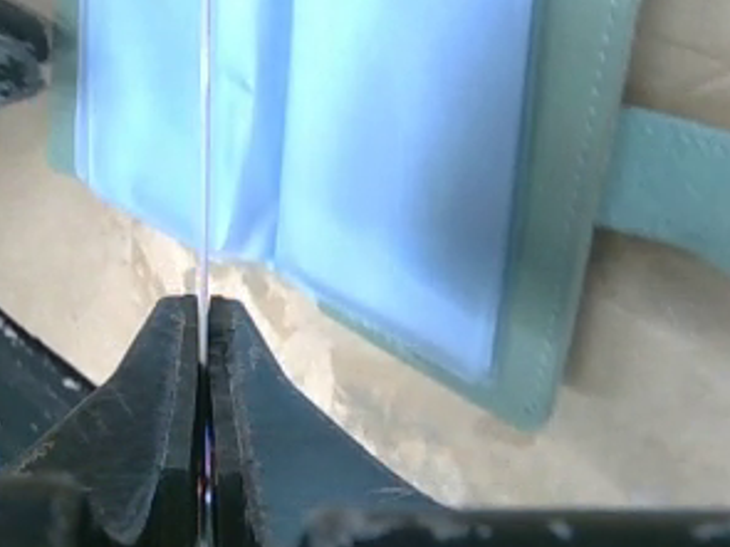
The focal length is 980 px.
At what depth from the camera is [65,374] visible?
0.31 metres

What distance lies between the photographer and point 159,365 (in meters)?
0.11

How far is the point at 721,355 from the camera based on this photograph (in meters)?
0.18

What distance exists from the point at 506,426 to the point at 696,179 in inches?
2.72

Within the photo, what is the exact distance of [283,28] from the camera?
0.657ft

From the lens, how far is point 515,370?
186 millimetres

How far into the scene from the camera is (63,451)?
8.5 cm

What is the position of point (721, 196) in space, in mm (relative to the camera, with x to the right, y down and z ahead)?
(57, -13, 167)

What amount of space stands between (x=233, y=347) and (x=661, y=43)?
0.09 m

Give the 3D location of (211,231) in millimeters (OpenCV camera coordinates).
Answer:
(-36, -10, 227)

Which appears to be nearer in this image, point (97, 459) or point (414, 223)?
point (97, 459)

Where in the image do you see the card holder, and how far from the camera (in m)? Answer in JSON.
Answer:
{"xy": [397, 65], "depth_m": 0.181}

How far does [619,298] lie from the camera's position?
0.19 m

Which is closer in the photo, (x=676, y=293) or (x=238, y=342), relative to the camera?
(x=238, y=342)

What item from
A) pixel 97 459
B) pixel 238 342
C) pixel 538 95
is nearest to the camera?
pixel 97 459

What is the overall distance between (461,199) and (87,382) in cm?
16.8

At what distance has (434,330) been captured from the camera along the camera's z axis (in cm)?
19.4

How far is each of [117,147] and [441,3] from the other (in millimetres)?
106
